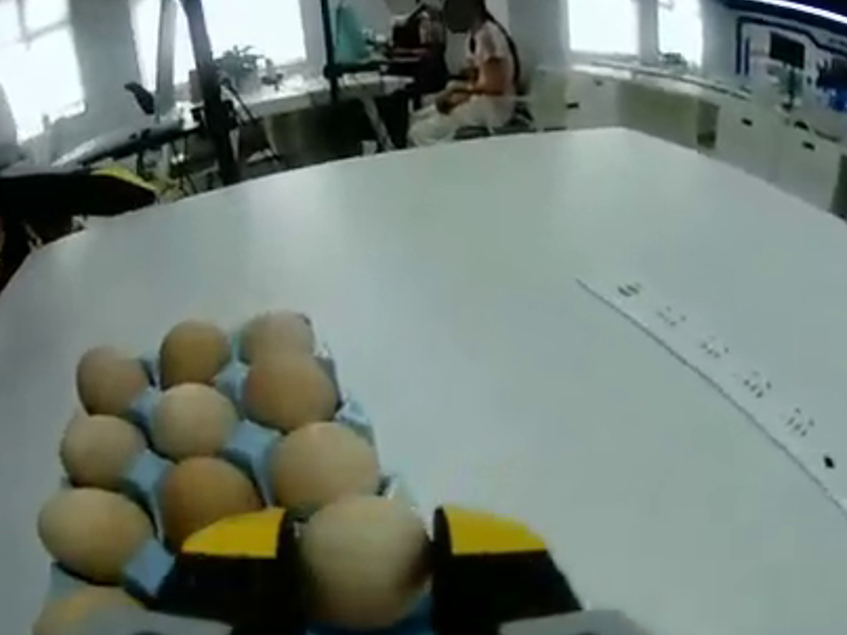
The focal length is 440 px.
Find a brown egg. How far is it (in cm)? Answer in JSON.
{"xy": [286, 385], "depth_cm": 17.9}
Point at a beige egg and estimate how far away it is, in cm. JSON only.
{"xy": [91, 530], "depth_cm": 12.0}
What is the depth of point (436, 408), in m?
0.221
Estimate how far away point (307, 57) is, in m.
3.718
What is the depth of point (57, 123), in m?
3.194
